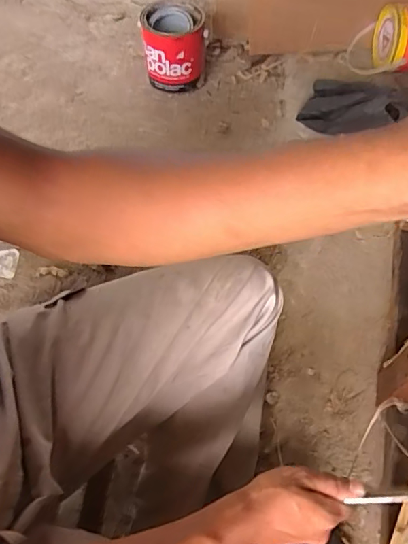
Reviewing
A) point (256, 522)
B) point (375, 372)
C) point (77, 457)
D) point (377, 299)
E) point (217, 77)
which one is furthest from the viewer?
point (217, 77)

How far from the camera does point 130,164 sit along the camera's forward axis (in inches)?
12.23

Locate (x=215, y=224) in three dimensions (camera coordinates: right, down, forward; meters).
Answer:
(0.007, -0.028, 0.287)

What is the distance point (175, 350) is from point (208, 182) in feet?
1.066

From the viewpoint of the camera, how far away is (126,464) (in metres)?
0.751

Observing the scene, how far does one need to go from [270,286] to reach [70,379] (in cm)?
27.4

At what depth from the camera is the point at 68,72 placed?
4.202ft

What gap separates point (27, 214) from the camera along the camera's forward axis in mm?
320

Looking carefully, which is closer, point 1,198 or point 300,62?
point 1,198

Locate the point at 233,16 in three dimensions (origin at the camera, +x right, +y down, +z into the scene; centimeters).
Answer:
(8.3, -71.8, 135.8)

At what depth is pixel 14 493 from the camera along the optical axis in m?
0.426

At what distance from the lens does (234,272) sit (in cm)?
61.8

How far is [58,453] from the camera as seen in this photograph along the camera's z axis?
49.9 cm

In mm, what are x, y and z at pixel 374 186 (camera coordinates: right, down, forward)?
(84, -42, 233)

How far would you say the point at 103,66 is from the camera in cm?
127.6

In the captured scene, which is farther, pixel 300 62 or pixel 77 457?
pixel 300 62

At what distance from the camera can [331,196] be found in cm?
24.9

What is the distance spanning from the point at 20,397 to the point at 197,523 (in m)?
0.211

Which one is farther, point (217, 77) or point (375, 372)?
point (217, 77)

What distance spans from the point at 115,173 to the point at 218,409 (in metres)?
0.398

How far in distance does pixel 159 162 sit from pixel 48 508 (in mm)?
367

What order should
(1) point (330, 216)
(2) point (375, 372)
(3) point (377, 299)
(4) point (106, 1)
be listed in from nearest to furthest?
1. (1) point (330, 216)
2. (2) point (375, 372)
3. (3) point (377, 299)
4. (4) point (106, 1)

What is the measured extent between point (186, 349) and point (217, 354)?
0.043 meters
